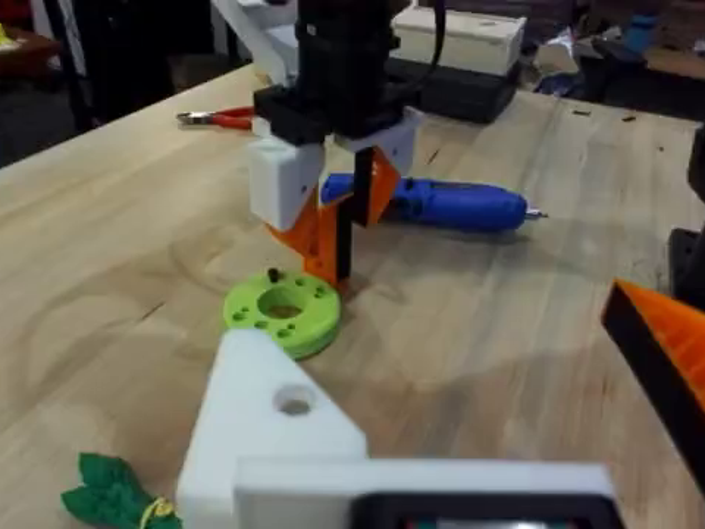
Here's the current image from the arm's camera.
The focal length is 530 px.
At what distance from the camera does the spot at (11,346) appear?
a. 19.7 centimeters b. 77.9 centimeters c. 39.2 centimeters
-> c.
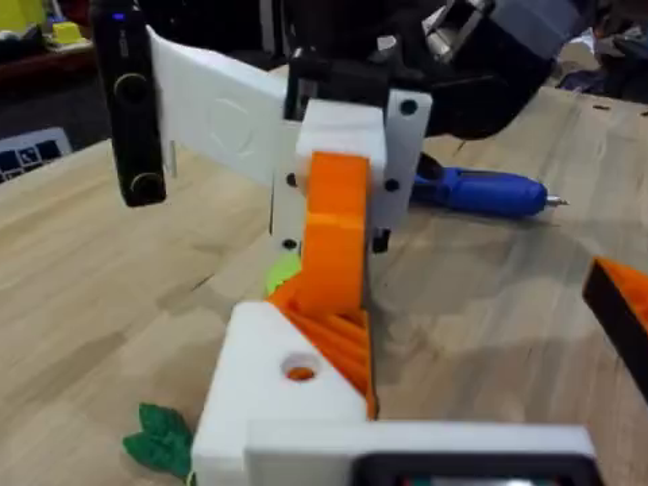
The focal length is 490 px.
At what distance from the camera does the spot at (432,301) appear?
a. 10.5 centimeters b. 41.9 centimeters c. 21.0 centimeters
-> b.
